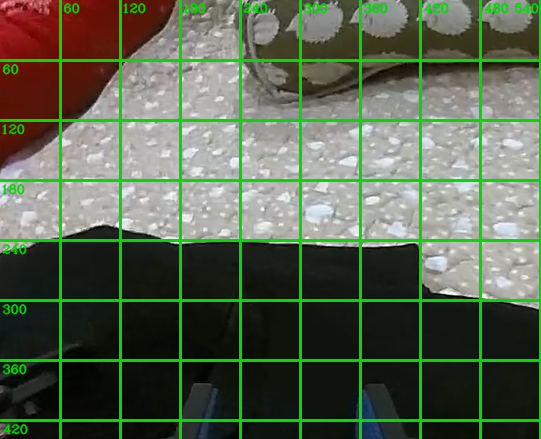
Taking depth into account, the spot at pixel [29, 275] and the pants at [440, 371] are 252 mm apart.
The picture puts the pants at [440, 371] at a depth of 177 mm.
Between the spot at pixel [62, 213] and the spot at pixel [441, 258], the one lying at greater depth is the spot at pixel [62, 213].
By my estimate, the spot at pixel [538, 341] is 172 mm from the camera.
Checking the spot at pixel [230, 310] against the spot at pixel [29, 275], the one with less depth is the spot at pixel [230, 310].
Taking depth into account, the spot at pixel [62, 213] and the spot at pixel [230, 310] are 237 mm apart.
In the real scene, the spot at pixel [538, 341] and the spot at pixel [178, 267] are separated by 170 mm, point to point.
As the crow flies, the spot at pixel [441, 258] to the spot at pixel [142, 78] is 442 mm.
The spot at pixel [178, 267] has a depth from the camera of 250 mm.
